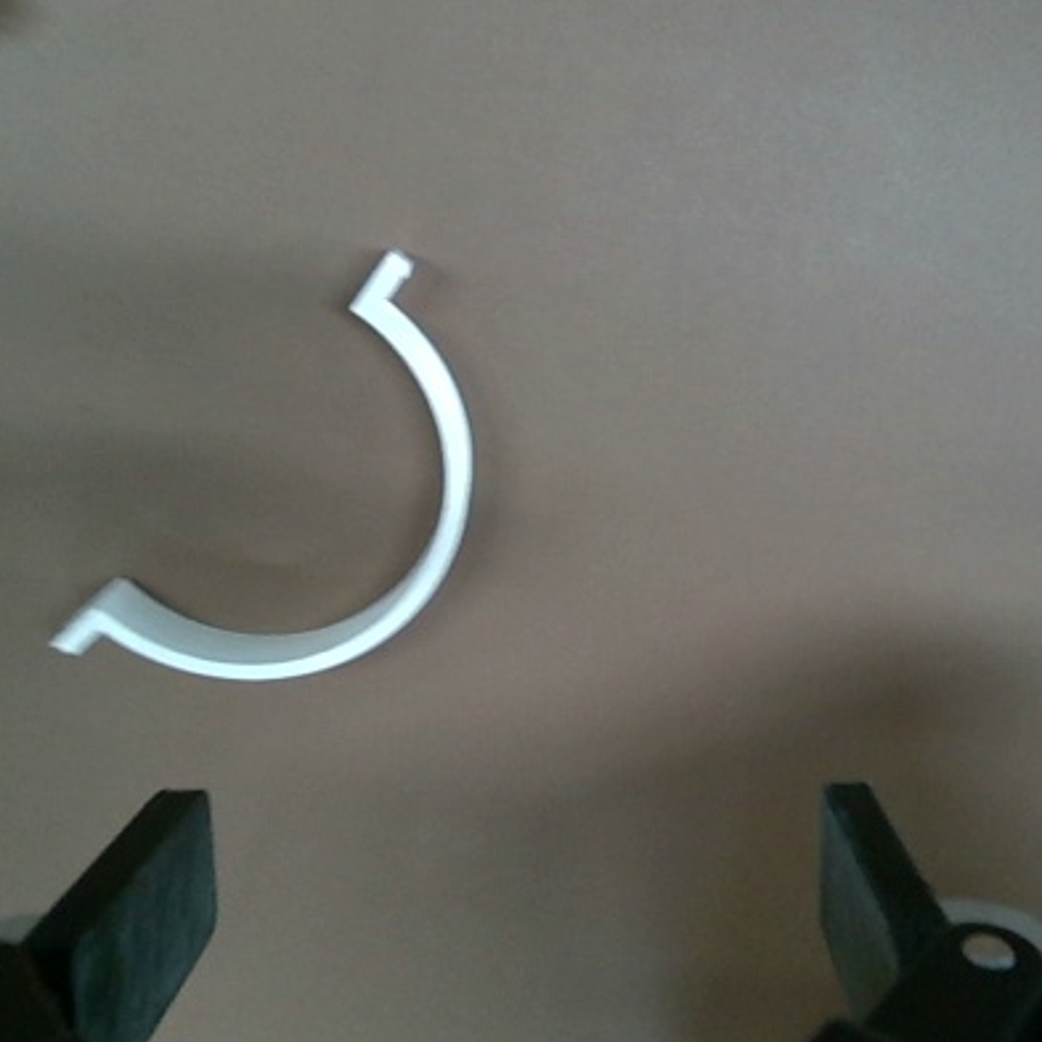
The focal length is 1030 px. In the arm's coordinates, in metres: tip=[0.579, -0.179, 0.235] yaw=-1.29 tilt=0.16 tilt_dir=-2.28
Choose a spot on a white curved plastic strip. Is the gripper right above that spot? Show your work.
White curved plastic strip: at (120, 613)
Going straight down, the gripper lands at: (505, 446)
Gap right in the image ≈ -0.147 m
Gap up in the image ≈ -0.055 m
Image right, in the arm's axes = (cos(yaw), sin(yaw)) = (cos(-1.29), sin(-1.29)) = (0.277, -0.961)
Image up, in the arm's axes = (-sin(yaw), cos(yaw)) = (0.961, 0.277)
Move = gap right × image right + gap up × image up = -0.147 × (0.277, -0.961) + (-0.055) × (0.961, 0.277) = (-0.094, 0.126) m
New position = tip + move = (0.579, -0.179) + (-0.094, 0.126) = (0.485, -0.053) m
Distance to move = √((-0.094)² + 0.126²) = 0.157 m
Lined up (within 0.02 m)? 0.157 ≥ 0.02, so no
